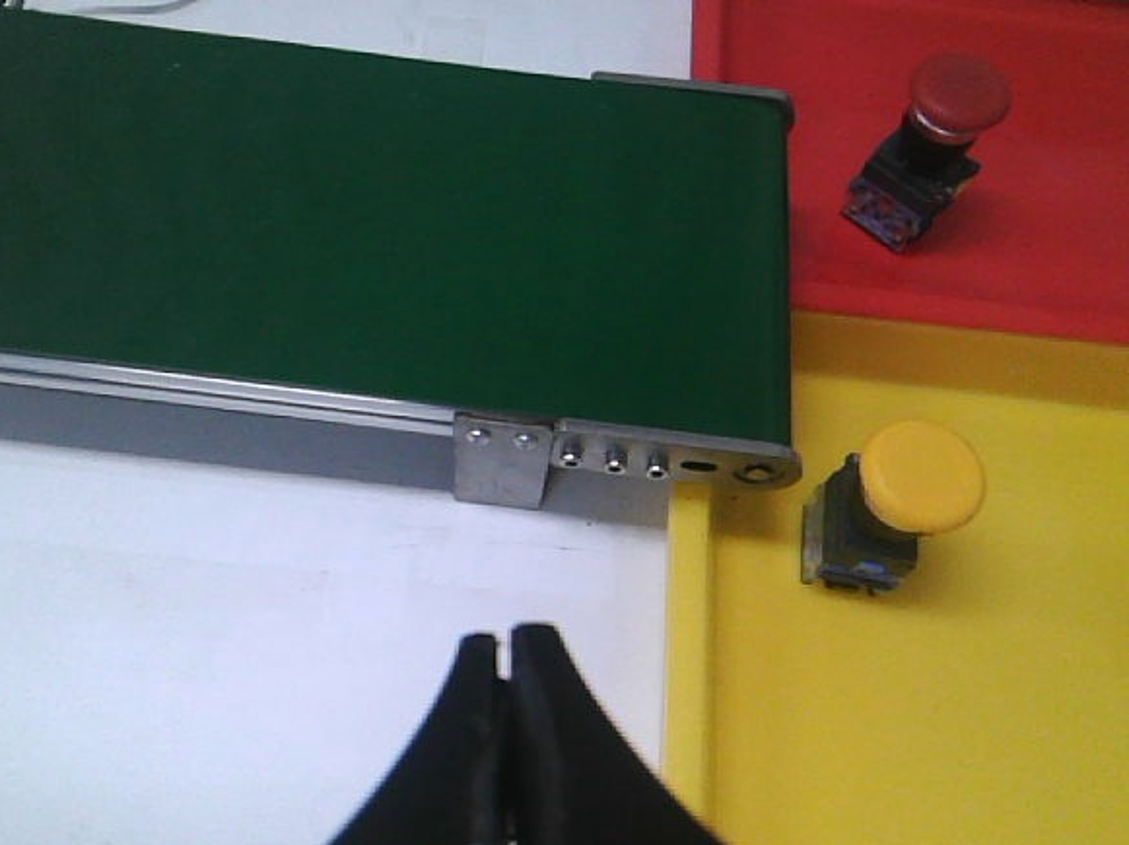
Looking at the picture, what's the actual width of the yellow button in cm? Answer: 3.7
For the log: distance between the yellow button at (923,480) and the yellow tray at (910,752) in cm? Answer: 10.2
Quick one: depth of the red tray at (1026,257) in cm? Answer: 42.9
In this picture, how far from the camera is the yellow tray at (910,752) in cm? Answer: 33.2
